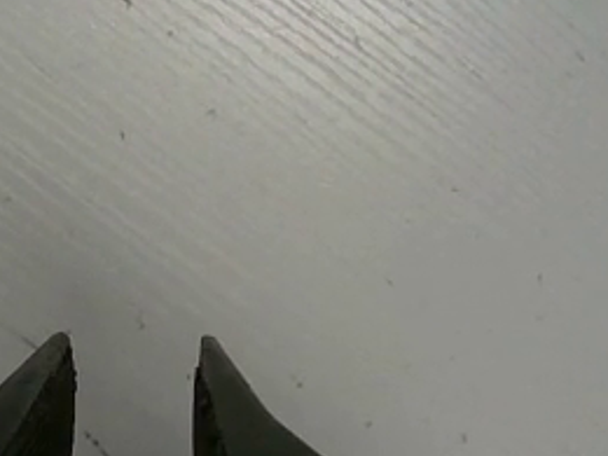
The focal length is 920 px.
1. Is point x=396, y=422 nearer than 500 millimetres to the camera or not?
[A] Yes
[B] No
A
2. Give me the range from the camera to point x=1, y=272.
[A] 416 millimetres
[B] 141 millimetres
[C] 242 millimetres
C
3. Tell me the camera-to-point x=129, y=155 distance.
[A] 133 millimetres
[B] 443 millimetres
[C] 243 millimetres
C
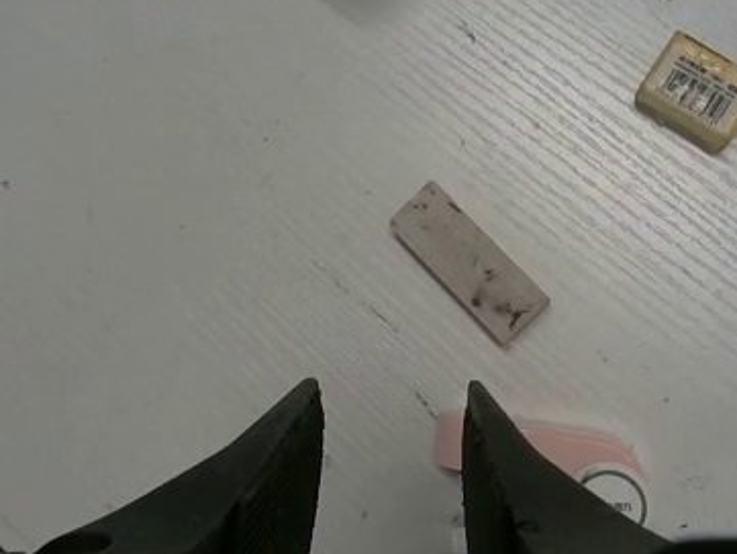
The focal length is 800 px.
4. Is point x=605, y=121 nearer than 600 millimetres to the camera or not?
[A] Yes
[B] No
A
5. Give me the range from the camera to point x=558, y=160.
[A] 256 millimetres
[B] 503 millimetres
A
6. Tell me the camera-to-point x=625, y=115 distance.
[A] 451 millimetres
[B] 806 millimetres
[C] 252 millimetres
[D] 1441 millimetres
C
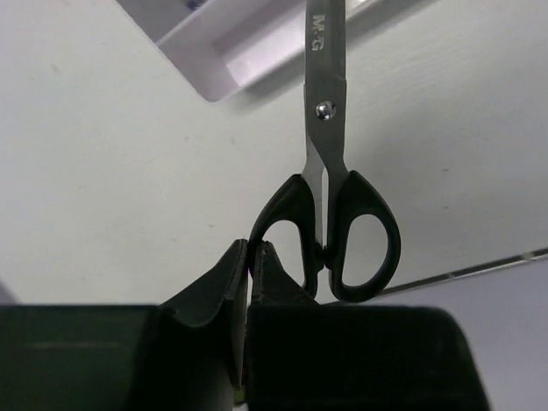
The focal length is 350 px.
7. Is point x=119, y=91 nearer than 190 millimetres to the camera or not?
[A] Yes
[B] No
B
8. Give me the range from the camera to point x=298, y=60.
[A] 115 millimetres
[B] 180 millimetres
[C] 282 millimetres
C
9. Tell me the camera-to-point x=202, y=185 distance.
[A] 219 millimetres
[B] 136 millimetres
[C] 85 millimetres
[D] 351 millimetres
D
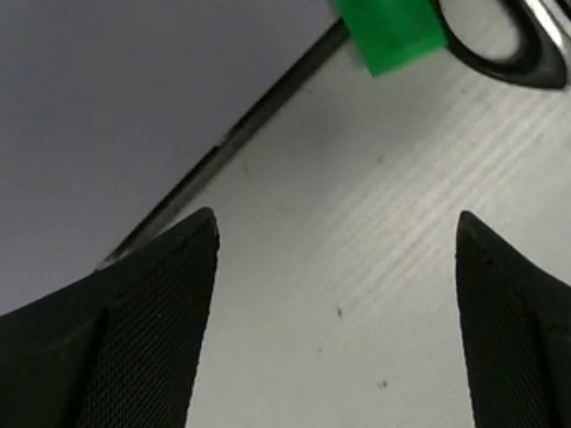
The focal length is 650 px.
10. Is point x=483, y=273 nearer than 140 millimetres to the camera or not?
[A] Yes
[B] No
A
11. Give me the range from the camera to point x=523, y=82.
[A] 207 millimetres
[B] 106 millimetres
A
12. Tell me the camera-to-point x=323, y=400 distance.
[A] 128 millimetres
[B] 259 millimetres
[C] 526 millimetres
B
